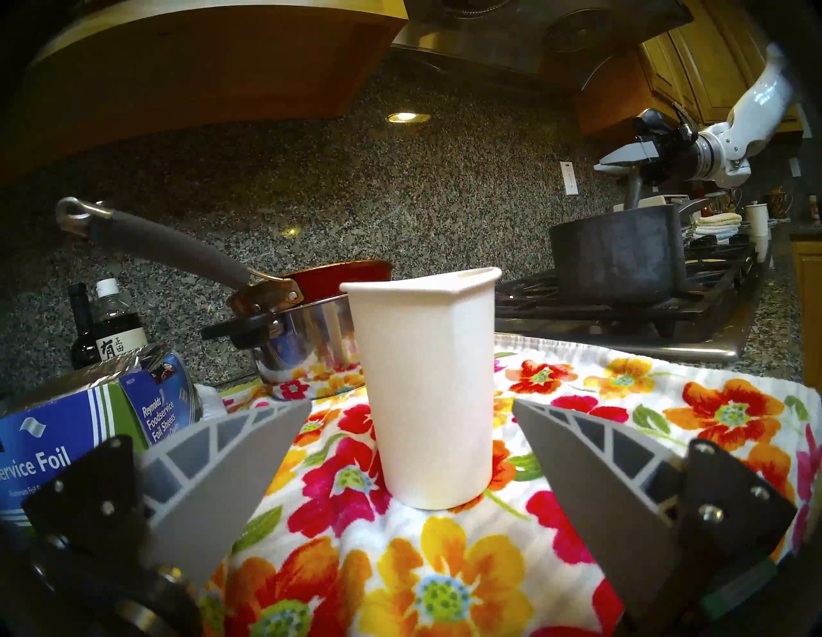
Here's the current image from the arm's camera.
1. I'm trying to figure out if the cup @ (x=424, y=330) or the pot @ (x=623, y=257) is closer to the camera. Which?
the cup
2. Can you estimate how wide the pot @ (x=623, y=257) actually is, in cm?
Looks like 13.9 cm.
